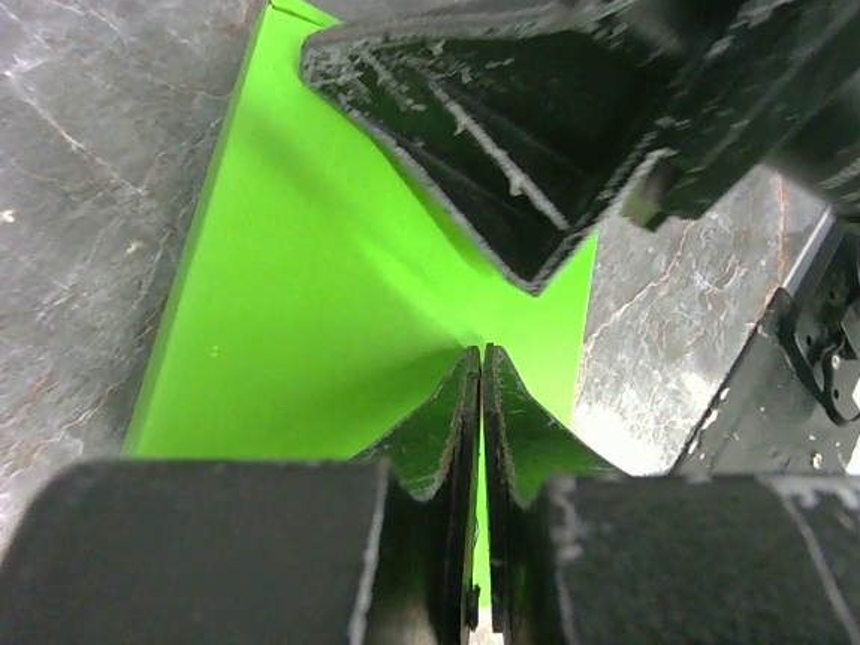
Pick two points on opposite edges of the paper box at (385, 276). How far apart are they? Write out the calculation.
Actual size: about 10.3 cm
Edge pixels: (197, 218), (582, 338)
Apparent size = sqrt((582 - 197)^2 + (338 - 218)^2) = 403 px
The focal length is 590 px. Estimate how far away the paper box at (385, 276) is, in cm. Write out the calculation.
Depth = focal length * actual size / apparent size = 590 * 10.3 / 403 = 15.1 cm
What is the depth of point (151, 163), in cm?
15.3
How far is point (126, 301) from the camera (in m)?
0.147
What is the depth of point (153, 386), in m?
0.122
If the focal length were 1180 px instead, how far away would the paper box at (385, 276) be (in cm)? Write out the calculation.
Depth = focal length * actual size / apparent size = 1180 * 10.3 / 403 = 30.2 cm
